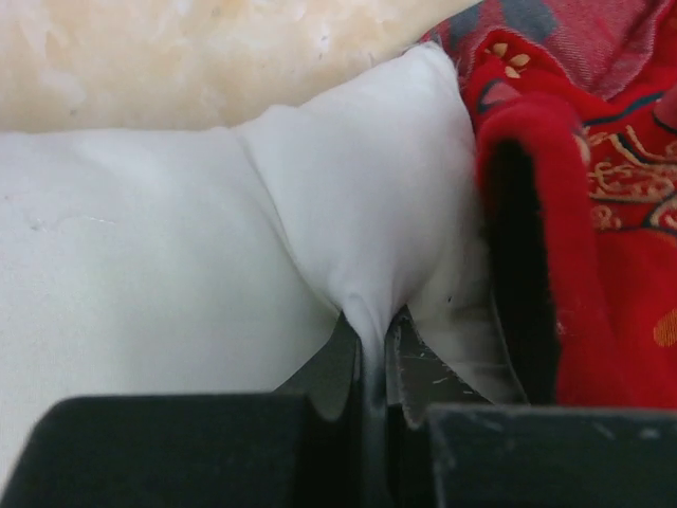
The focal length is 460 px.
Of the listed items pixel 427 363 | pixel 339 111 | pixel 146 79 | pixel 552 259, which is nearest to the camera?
pixel 427 363

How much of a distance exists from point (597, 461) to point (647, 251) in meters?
0.23

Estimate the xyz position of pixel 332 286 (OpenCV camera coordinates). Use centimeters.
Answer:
(-0.1, 1.0, 13.8)

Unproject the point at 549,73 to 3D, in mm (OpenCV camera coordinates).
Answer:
(128, -109, 266)

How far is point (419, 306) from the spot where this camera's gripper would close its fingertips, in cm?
1.4

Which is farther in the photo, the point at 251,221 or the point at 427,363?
the point at 251,221

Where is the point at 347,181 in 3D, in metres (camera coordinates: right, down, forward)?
(0.003, -0.024, 0.150)

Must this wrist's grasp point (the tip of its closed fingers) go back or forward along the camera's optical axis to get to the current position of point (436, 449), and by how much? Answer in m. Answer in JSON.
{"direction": "back", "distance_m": 0.115}

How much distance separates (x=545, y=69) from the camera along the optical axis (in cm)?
26.7

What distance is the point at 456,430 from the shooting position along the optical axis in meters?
0.03

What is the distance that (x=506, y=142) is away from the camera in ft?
0.54

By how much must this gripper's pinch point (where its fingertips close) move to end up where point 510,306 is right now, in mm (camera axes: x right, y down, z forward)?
(48, -1, 10)

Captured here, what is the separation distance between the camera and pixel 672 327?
191mm

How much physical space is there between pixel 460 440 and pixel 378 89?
0.566 feet

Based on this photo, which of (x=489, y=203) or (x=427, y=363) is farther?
(x=489, y=203)

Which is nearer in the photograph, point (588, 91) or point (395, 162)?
point (395, 162)

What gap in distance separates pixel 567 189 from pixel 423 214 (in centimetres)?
5.4

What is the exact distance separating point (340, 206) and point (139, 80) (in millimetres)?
194

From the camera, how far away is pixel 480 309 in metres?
0.16

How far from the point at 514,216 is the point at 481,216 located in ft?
0.04

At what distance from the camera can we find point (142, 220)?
171mm

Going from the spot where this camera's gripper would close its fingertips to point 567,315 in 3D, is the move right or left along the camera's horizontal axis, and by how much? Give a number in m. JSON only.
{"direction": "right", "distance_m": 0.063}

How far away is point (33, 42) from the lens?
0.877ft

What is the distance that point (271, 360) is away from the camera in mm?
155

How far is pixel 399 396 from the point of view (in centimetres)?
7.6

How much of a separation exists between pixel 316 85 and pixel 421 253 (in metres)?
0.18

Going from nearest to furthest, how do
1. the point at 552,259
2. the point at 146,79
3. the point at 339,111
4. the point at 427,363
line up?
1. the point at 427,363
2. the point at 552,259
3. the point at 339,111
4. the point at 146,79
